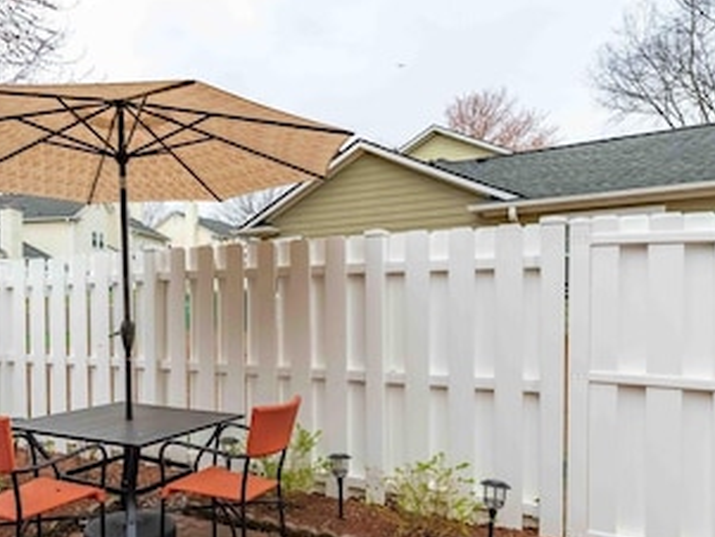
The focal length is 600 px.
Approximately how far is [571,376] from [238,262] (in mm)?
2435

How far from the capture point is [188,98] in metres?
2.78

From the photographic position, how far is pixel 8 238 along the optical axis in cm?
1884

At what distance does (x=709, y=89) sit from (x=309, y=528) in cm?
1872

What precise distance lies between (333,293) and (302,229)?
8023 millimetres

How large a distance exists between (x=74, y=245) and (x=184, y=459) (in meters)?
20.6

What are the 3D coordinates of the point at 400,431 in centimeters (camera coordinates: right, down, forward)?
(25, 113, 410)

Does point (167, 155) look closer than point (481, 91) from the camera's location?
Yes

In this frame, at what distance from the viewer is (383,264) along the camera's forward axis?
415 centimetres

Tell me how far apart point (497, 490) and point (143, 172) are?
3262 millimetres

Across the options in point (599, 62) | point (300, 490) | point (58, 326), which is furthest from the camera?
point (599, 62)

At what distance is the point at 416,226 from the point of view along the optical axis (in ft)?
35.8

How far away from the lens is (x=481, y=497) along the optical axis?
3765mm

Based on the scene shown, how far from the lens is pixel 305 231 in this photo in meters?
12.2

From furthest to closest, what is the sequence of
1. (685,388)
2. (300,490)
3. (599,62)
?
(599,62) > (300,490) > (685,388)

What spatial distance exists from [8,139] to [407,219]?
26.6 ft

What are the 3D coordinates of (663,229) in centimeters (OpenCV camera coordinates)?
(161, -18, 360)

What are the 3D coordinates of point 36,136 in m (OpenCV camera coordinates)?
(-2.01, -0.81, 3.52)

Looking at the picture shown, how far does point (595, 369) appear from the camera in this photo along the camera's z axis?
12.0 ft

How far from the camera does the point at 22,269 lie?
5278 mm

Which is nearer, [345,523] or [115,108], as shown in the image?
[115,108]

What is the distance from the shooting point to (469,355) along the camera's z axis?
3884 mm
